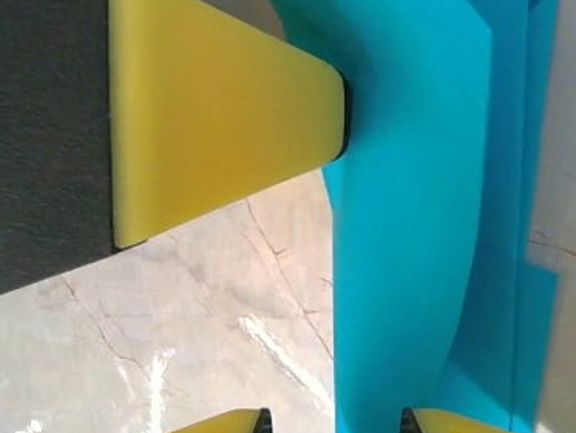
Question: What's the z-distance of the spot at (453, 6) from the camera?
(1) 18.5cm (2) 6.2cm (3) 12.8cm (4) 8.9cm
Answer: 4

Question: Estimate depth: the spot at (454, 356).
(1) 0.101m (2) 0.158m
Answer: 1

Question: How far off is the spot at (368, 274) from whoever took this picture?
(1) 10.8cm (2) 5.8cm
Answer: 1

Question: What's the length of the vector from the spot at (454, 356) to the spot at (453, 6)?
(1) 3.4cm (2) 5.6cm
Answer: 2

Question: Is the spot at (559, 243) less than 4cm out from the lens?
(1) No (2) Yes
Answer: 1

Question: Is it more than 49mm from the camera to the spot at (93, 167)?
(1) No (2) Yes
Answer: 2

